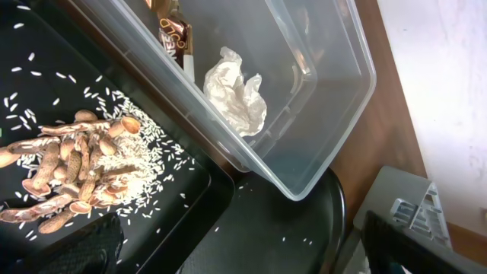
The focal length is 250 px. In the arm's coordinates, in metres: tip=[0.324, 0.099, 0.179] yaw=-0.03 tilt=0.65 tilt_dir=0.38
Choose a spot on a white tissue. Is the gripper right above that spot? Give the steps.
White tissue: pixel (233, 90)
Going straight down, the gripper lands at: (136, 138)
Gap right in the image ≈ 0.090 m
Gap up in the image ≈ 0.047 m
Image right, in the arm's axes = (cos(yaw), sin(yaw)) = (cos(-0.03), sin(-0.03)) = (1.000, -0.030)
Image up, in the arm's axes = (-sin(yaw), cos(yaw)) = (0.030, 1.000)
Move = gap right * image right + gap up * image up = 0.090 * (1.000, -0.030) + 0.047 * (0.030, 1.000) = (0.091, 0.044) m
Target = tip + move = (0.324, 0.099) + (0.091, 0.044) = (0.415, 0.143) m
Distance to move = sqrt(0.091^2 + 0.044^2) = 0.101 m
Lined up (within 0.02 m)? 0.101 >= 0.02, so no
